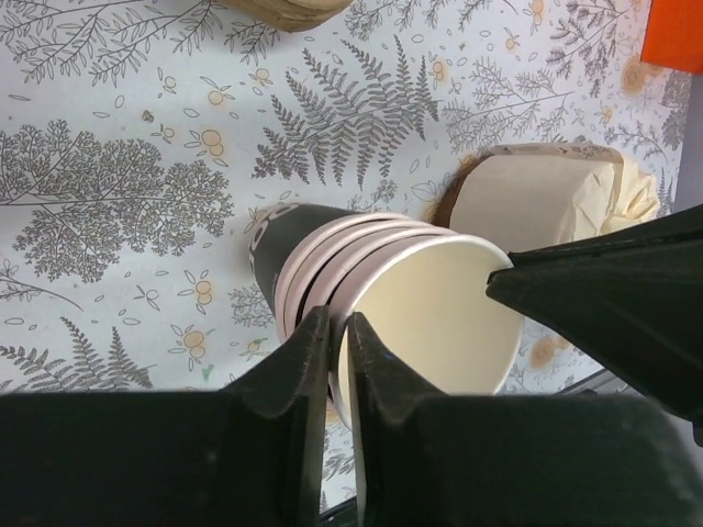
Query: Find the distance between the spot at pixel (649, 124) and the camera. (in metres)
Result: 0.468
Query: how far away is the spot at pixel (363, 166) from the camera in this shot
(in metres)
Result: 0.319
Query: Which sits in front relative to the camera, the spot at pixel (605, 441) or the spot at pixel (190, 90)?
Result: spot at pixel (605, 441)
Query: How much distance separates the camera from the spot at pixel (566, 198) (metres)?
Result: 0.268
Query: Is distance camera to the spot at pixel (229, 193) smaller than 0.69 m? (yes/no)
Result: Yes.
